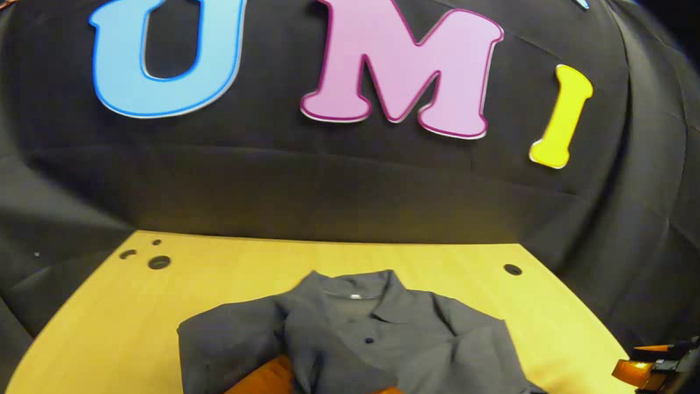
Q: is the camera less than 1.2 meters away from the surface at 443,117
A: yep
Q: Report the depth value at the surface at 272,134. Give it in meters.
A: about 0.48 meters
Q: What's the depth of the surface at 215,193 in this frame (meters)?
A: about 0.53 meters
Q: Need depth of the surface at 164,332 from the camera. Give it in meters.
A: about 0.32 meters
Q: What is the depth value of the surface at 229,208 (meters)?
A: about 0.56 meters
Q: What's the camera's distance to the surface at 245,89 (meters)?
A: about 0.42 meters
Q: Using depth, how far is the surface at 215,193 from the surface at 434,53 (meters)?
A: about 0.53 meters
